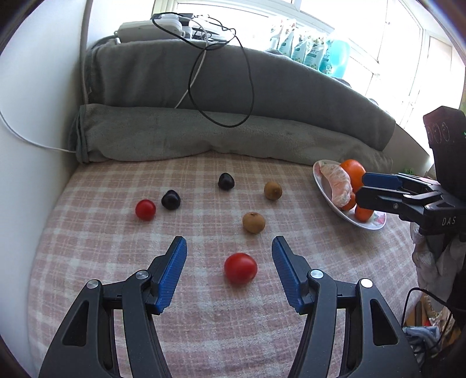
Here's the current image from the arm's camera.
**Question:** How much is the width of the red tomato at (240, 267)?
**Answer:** Around 31 millimeters, I'd say.

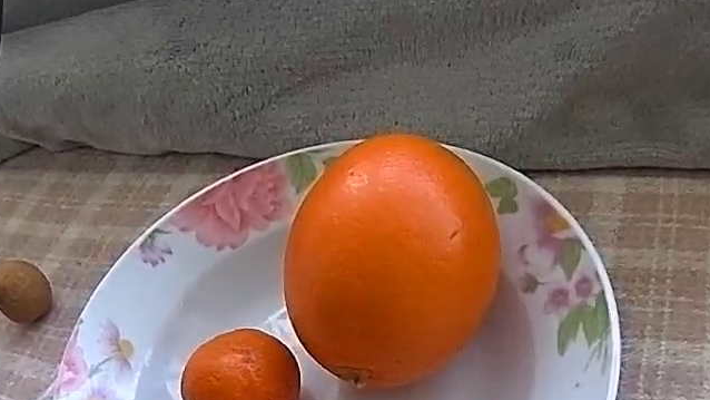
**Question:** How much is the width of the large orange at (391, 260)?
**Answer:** Around 62 millimeters, I'd say.

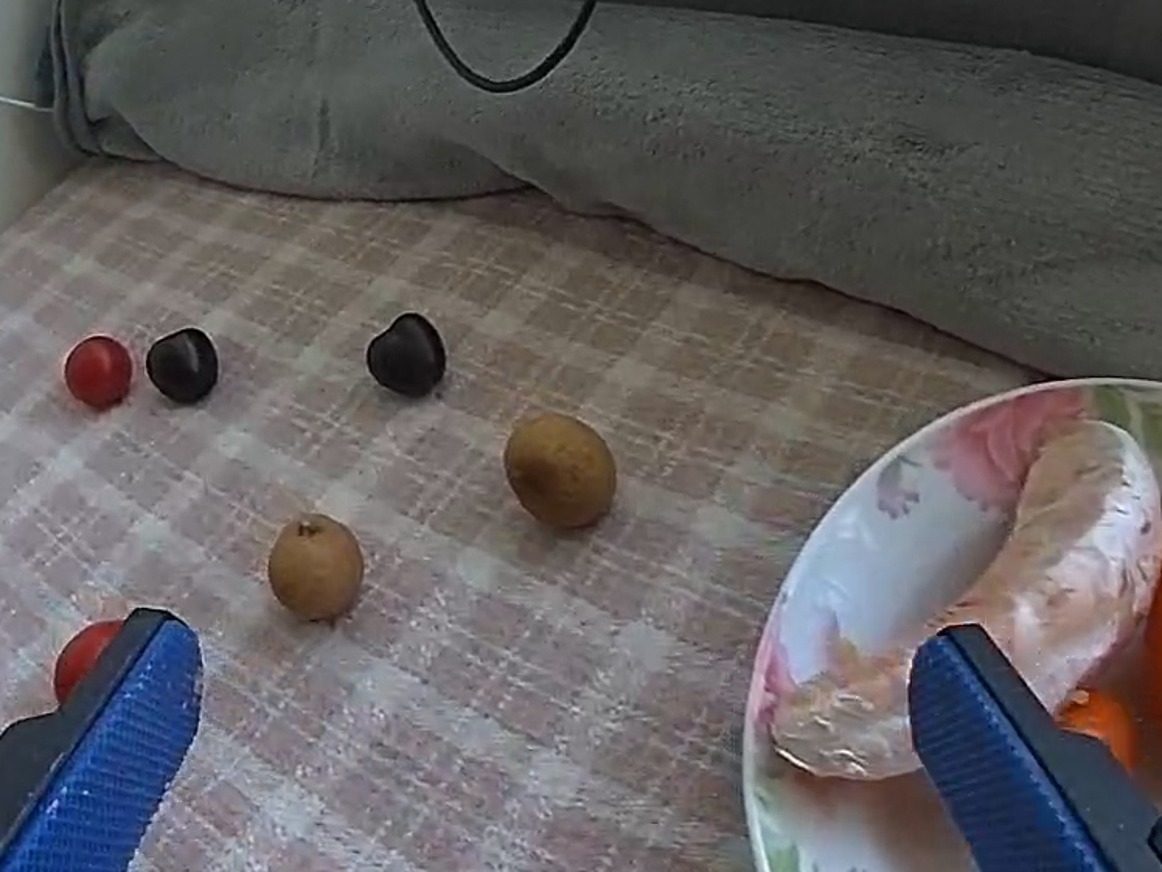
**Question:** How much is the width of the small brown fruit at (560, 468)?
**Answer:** Around 32 millimeters, I'd say.

